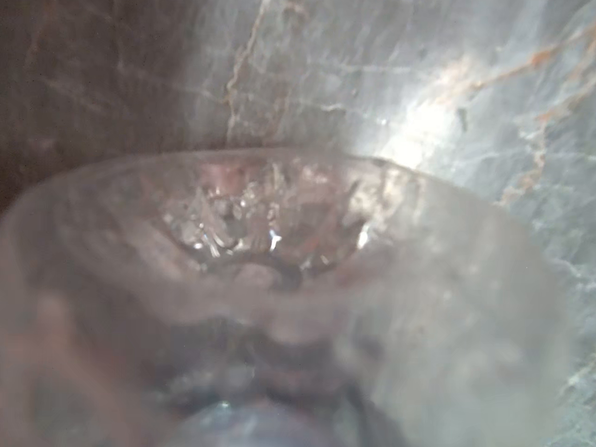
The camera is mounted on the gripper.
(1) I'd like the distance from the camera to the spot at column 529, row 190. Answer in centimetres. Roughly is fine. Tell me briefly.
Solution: Looks like 8 cm.
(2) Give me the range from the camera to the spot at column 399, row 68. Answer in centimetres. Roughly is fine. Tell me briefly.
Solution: Maybe 7 cm.
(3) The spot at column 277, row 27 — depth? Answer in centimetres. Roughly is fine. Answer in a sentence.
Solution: That's 6 cm.
